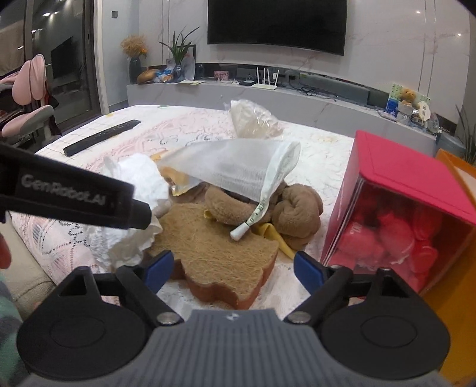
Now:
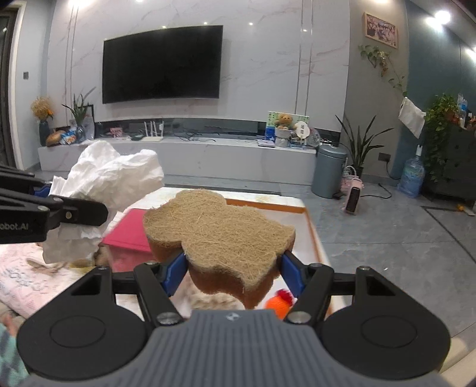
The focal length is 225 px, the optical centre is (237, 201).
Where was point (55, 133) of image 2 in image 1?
[149, 71]
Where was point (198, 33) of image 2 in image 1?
out of view
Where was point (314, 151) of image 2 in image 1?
[434, 137]
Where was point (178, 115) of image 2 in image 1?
[294, 67]
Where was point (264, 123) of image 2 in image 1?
[386, 95]
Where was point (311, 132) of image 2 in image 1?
[431, 116]
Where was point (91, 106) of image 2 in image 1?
[193, 46]
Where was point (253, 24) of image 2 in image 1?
out of view
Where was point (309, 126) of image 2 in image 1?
[430, 110]
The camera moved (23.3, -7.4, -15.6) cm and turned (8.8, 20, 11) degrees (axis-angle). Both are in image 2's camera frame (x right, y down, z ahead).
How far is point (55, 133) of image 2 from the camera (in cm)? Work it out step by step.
Same point in image 1: (149, 71)
Lens distortion: too large to triangulate
Depth: about 181.3 cm
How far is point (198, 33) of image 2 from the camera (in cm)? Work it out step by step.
Same point in image 1: out of view, so can't triangulate
Depth: about 144.0 cm
